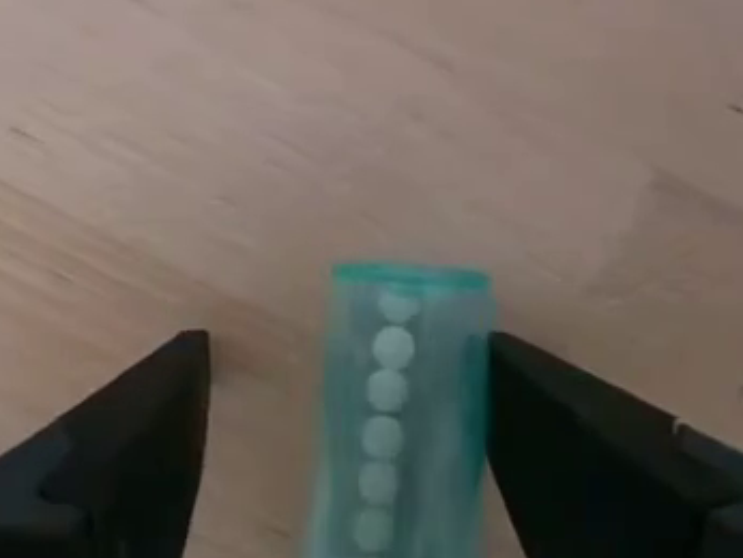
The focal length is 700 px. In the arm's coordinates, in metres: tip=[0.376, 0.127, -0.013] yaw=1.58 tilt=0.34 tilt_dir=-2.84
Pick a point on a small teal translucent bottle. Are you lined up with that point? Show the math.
Small teal translucent bottle: at (402, 432)
Spot straight below the gripper: (361, 358)
Offset right in the image ≈ 0.006 m
Offset up in the image ≈ -0.008 m
Image right, in the arm's axes = (cos(yaw), sin(yaw)) = (cos(1.58), sin(1.58)) = (-0.009, 1.000)
Image up, in the arm's axes = (-sin(yaw), cos(yaw)) = (-1.000, -0.009)
Move = offset right * image right + offset up * image up = 0.006 * (-0.009, 1.000) + (-0.008) * (-1.000, -0.009) = (0.008, 0.006) m
Goal = tip + move = (0.376, 0.127) + (0.008, 0.006) = (0.384, 0.133) m
Length of the move = sqrt(0.008^2 + 0.006^2) = 0.010 m
Lined up (within 0.02 m)? 0.010 < 0.02, so yes
